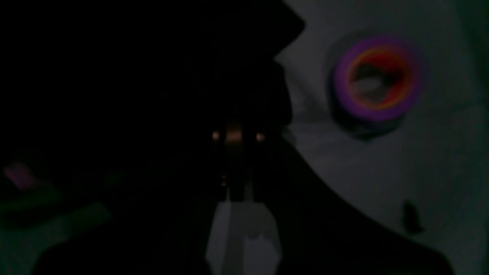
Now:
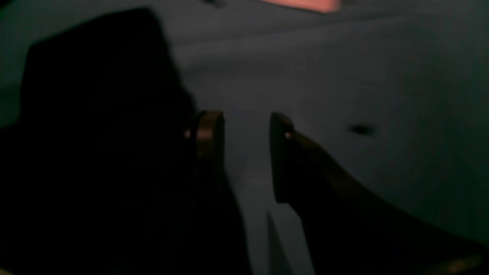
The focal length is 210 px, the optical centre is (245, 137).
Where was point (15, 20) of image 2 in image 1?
out of view
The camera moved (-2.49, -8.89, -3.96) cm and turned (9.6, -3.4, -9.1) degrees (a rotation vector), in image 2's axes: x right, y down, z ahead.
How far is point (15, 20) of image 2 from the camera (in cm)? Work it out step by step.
Same point in image 1: out of view, so can't triangulate
Depth ≈ 26.8 cm
